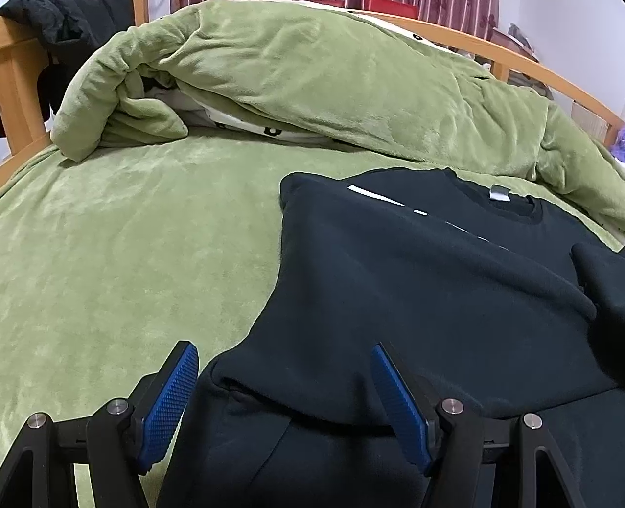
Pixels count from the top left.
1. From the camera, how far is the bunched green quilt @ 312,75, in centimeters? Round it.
around 41cm
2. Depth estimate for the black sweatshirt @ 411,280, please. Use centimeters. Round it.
around 22cm
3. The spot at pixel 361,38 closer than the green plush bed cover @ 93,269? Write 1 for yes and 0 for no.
0
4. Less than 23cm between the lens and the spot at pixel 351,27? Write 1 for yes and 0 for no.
0
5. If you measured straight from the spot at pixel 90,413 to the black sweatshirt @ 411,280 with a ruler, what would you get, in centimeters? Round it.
around 25cm
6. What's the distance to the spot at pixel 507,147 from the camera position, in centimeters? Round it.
around 42cm
